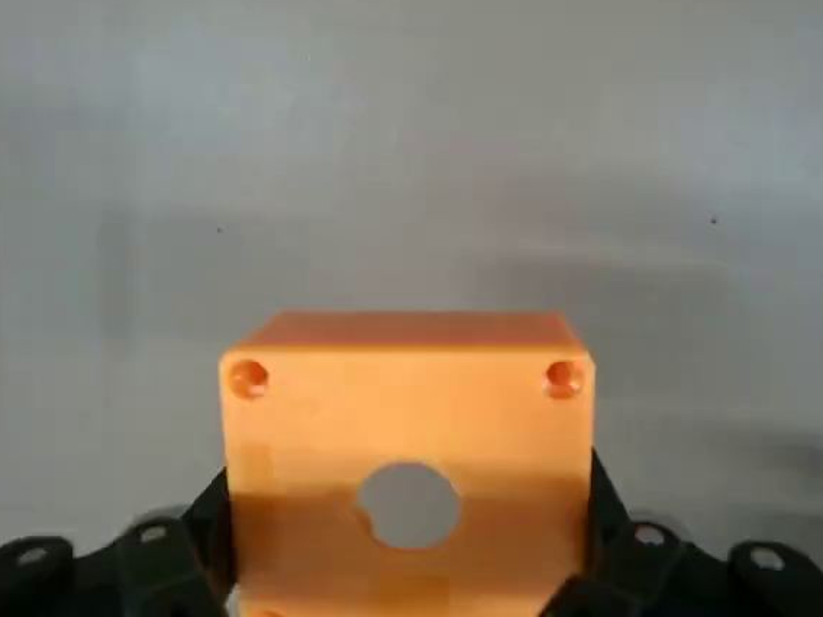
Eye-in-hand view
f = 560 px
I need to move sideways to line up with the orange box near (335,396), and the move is 1.5 cm to the left.
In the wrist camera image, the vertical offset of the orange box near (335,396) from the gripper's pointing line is 3.1 cm up.
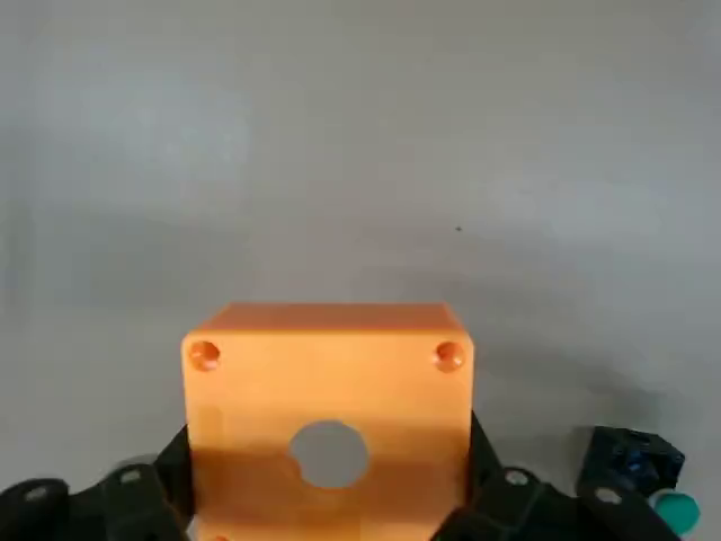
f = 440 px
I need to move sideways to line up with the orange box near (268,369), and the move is 1.6 cm to the left.
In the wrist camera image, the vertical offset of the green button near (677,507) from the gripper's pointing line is 16.2 cm down.
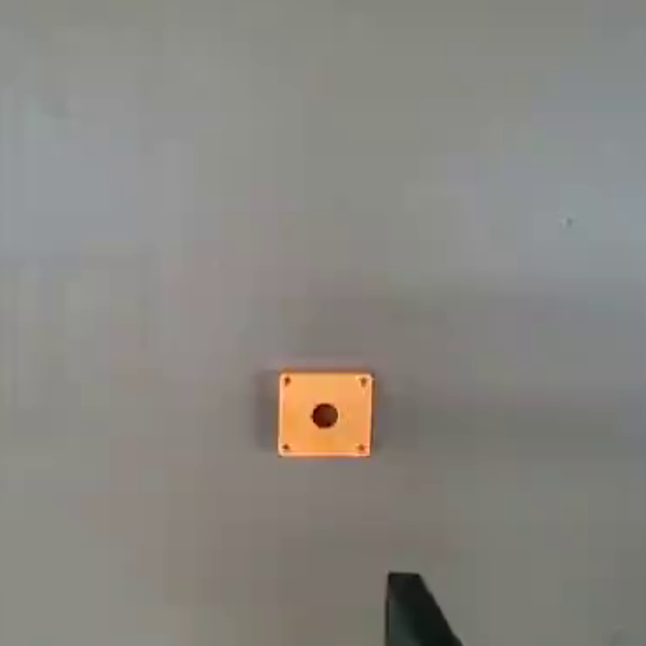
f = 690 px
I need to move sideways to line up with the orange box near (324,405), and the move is 8.6 cm to the right.
